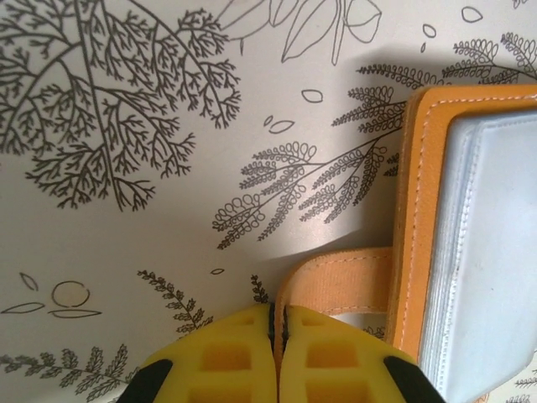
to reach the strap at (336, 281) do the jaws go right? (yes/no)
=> Yes
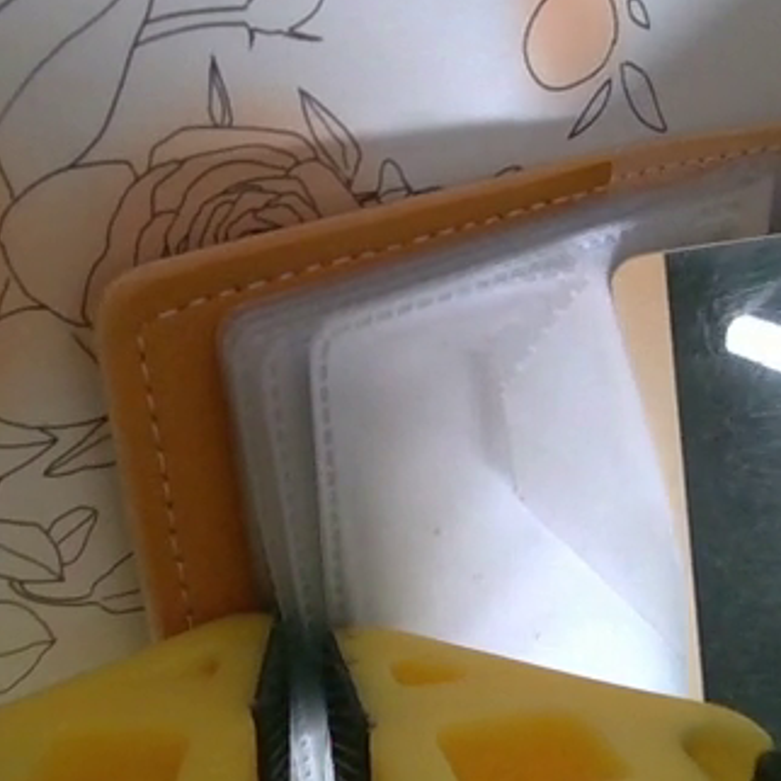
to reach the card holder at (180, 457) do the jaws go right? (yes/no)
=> No
